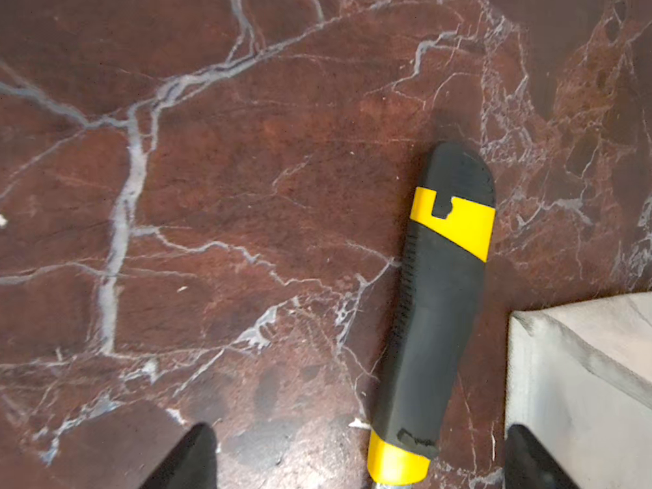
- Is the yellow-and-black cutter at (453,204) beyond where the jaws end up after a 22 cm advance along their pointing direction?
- No
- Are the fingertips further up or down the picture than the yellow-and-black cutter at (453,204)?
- Down
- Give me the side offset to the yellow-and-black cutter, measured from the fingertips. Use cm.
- 3.7 cm to the right
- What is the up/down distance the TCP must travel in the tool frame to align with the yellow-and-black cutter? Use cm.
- 0.3 cm up
